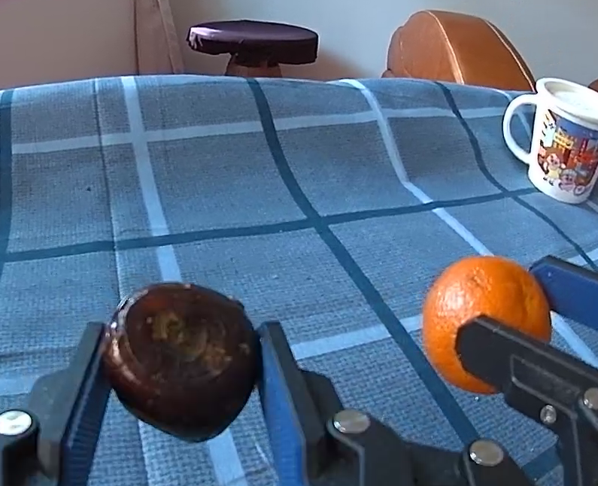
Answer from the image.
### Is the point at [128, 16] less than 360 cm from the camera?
Yes

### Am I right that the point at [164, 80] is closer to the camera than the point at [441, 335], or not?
No

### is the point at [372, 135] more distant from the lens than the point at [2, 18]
No

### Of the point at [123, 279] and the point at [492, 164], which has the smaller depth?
The point at [123, 279]

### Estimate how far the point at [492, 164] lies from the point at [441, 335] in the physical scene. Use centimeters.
34.5 cm

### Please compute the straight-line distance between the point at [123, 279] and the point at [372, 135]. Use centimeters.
24.8 cm

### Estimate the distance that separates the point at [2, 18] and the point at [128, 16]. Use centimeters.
92.3 cm

